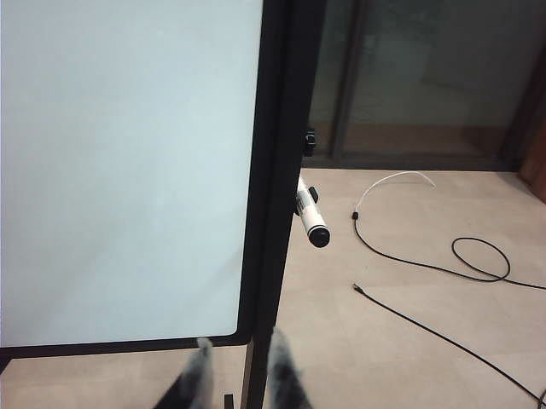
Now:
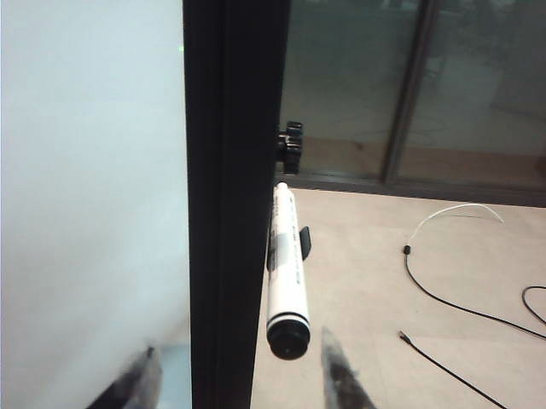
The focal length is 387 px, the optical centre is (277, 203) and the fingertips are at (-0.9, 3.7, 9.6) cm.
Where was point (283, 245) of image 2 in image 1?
[305, 196]
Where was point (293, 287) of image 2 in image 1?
[317, 215]
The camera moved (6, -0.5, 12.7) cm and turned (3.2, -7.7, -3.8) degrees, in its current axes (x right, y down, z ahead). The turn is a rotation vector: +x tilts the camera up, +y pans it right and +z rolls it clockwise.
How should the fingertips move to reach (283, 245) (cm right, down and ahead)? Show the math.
In image 1: (305, 196)
Lens distortion: small
With the camera's turn undone = (305, 196) rotated by (-3.2, 7.7, 3.8) degrees = (358, 221)
Parallax in x = 358 - 283 = 75 px
Pixels from centre = 358 - 277 = 81 px
Depth = (focal length * move right - pixels from centre * move ahead) / parallax = (387 * 6 - 81 * 12.7) / 75 = (2322 - 1028.7) / 75 = 1293.3 / 75 = 17.2 cm
Right of the camera = (x - centre x) * depth / focal length = (283 - 277) * 17.2 / 387 = 0.3 cm
Down from the camera = (y - centre y) * depth / focal length = (245 - 203) * 17.2 / 387 = 1.9 cm
Offset = (right, down, depth) - fingertips = (0.3, 1.9, 17.2) - (-0.9, 3.7, 9.6) = (1.2, -1.8, 7.6) cm
Is that point where the fingertips would close? no
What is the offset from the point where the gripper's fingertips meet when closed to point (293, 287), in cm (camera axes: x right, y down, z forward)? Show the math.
In image 1: (317, 215)
Lens distortion: small
With the camera's turn undone = (317, 215) rotated by (-3.2, 7.7, 3.8) degrees = (369, 242)
Parallax in x = 369 - 293 = 76 px
Pixels from centre = 369 - 277 = 92 px
Depth = (focal length * move right - pixels from centre * move ahead) / parallax = (387 * 6 - 92 * 12.7) / 76 = (2322 - 1168.4) / 76 = 1153.6 / 76 = 15.2 cm
Right of the camera = (x - centre x) * depth / focal length = (293 - 277) * 15.2 / 387 = 0.6 cm
Down from the camera = (y - centre y) * depth / focal length = (287 - 203) * 15.2 / 387 = 3.3 cm
Offset = (right, down, depth) - fingertips = (0.6, 3.3, 15.2) - (-0.9, 3.7, 9.6) = (1.5, -0.4, 5.6) cm
Is that point where the fingertips would close? no
